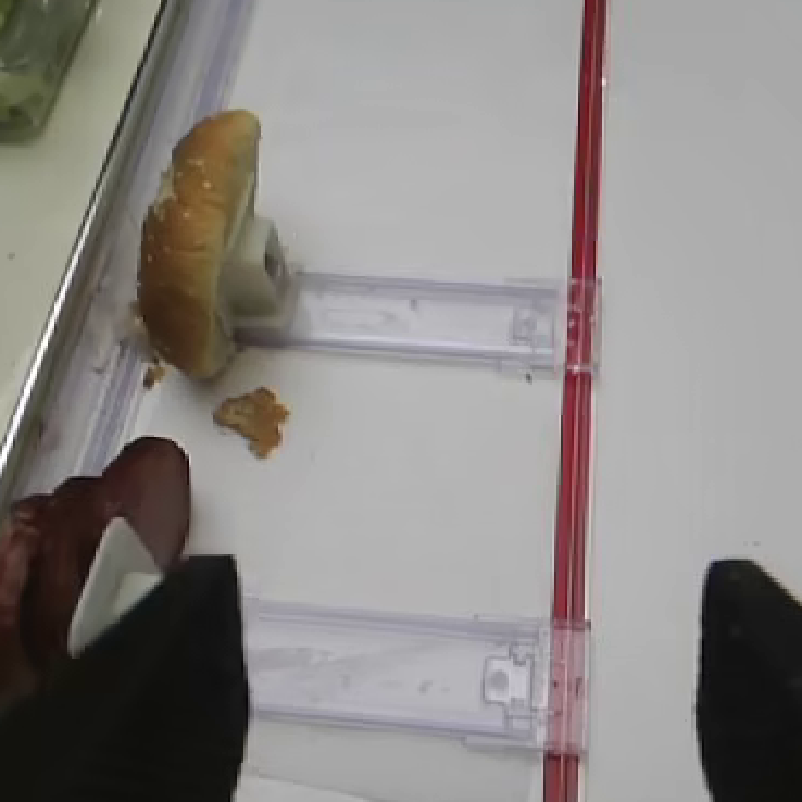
The bun near [198, 211] sits 236 millimeters from the gripper's fingertips.
